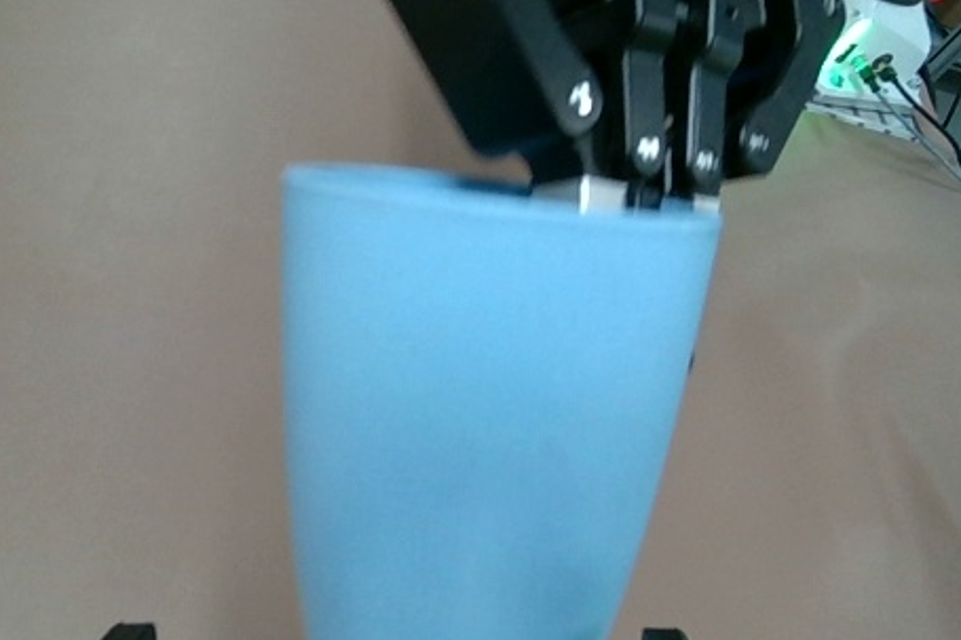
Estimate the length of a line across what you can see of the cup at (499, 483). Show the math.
Actual span ≈ 9.2 cm
Edge pixels: (288, 456), (651, 503)
Span in the image = √((651 − 288)² + (503 − 456)²) = 366 px
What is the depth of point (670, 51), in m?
0.206
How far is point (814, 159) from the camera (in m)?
0.862
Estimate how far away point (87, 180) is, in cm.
56.0
